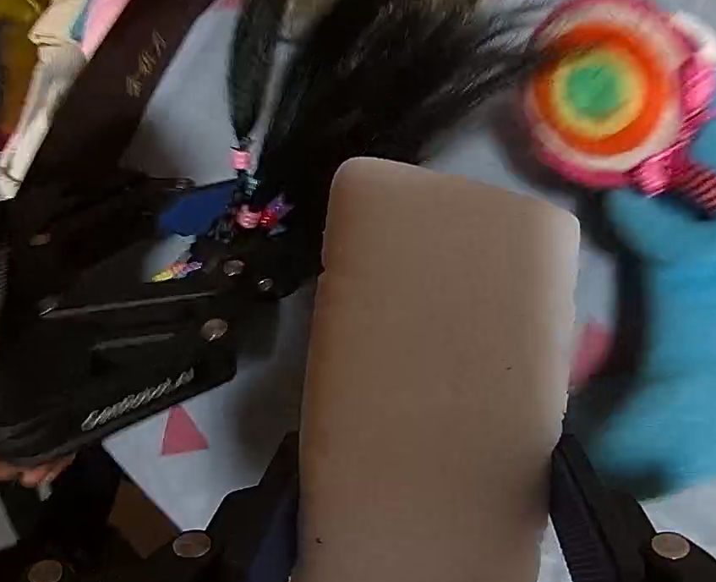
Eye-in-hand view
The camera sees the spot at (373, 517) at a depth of 10.0 centimetres.
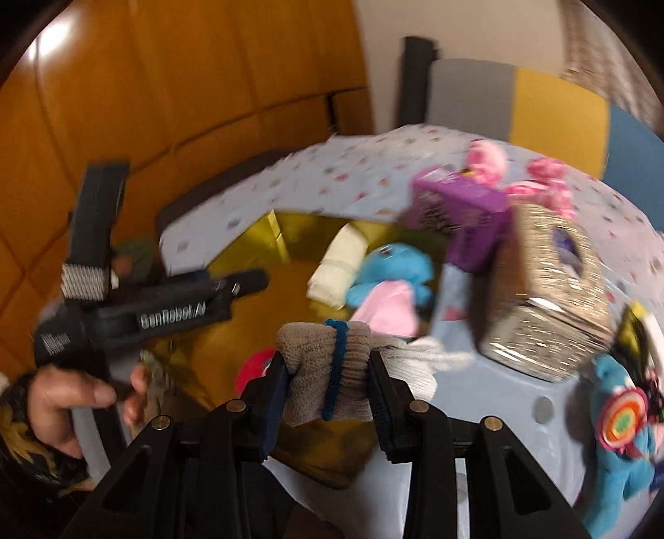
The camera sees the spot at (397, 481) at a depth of 16.0 centimetres.
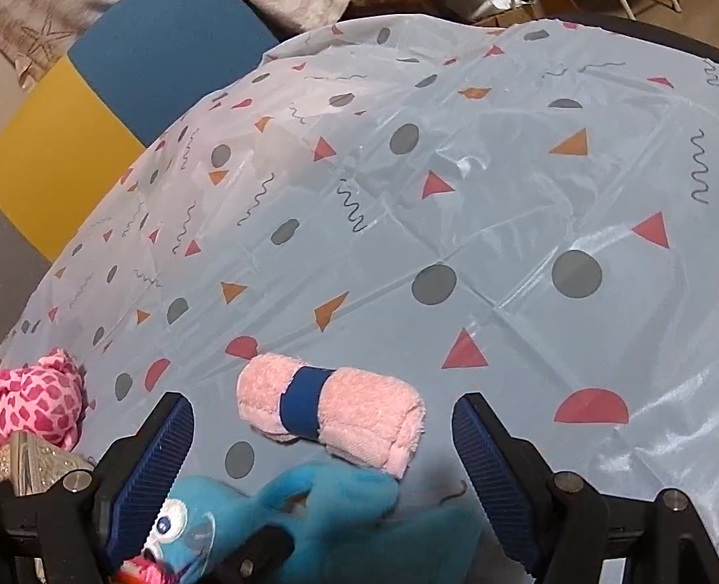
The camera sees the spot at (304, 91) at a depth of 46.5 centimetres.
